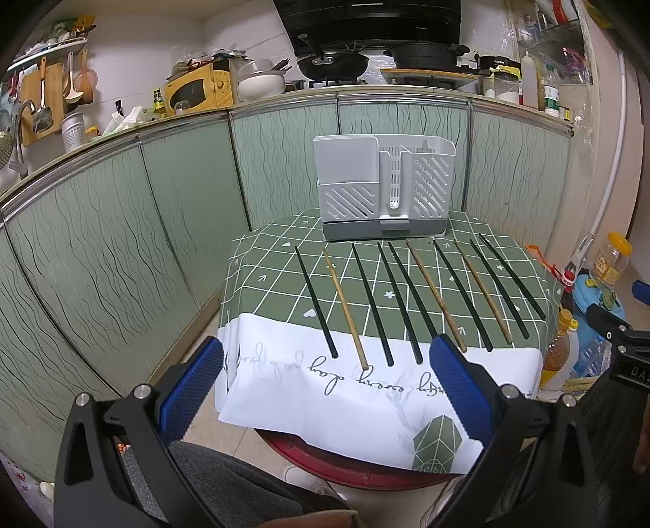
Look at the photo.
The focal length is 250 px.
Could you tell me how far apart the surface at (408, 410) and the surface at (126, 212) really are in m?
0.749 meters
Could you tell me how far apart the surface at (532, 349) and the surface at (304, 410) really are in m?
0.282 meters
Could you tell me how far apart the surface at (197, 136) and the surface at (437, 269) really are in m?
0.854 meters
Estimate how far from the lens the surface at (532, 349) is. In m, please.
Looks like 0.219 meters.
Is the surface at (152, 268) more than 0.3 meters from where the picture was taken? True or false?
True
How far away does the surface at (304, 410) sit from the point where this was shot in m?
Depth: 0.223 meters.
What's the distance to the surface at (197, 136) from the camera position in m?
It's roughly 0.703 meters from the lens.
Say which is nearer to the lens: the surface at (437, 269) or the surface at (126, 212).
The surface at (437, 269) is nearer the lens.
